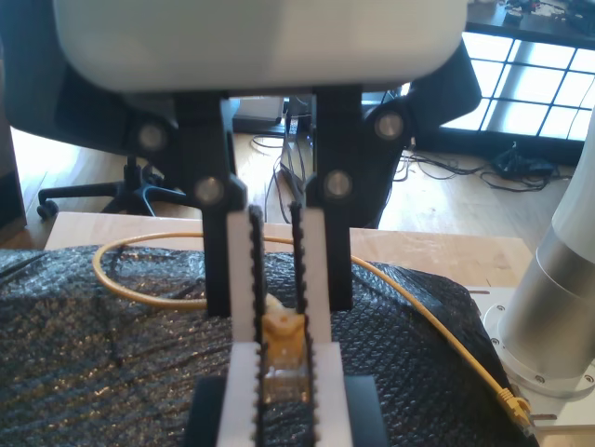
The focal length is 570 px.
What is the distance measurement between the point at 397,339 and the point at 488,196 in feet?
6.391

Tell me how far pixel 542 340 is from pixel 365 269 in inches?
7.15

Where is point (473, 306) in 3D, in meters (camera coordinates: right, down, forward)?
(0.166, 0.075, 0.540)

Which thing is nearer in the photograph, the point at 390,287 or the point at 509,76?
the point at 390,287

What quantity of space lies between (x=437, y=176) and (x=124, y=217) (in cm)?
187.6

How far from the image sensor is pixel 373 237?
28.22 inches

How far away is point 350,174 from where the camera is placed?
0.422 ft

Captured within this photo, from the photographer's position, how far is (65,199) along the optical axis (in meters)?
1.869

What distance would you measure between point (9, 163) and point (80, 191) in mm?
223

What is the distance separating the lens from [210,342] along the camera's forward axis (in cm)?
44.7

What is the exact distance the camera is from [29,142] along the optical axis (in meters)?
2.097

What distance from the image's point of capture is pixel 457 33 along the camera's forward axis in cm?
10.0

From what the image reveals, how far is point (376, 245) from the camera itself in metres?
0.705

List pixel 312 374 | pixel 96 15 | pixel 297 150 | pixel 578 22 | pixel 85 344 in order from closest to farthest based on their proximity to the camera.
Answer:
pixel 96 15 → pixel 312 374 → pixel 85 344 → pixel 578 22 → pixel 297 150

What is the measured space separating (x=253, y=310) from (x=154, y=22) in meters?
0.064

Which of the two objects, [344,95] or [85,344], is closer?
[344,95]

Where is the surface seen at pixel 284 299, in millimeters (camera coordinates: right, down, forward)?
(-13, 62, 491)

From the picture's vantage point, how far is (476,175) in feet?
7.905

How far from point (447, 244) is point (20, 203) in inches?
55.77

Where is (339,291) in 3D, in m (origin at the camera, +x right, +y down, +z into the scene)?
(0.010, 0.015, 0.135)

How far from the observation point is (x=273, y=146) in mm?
2271

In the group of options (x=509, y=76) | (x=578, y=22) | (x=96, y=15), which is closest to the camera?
(x=96, y=15)

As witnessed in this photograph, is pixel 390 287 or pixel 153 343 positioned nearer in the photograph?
pixel 153 343
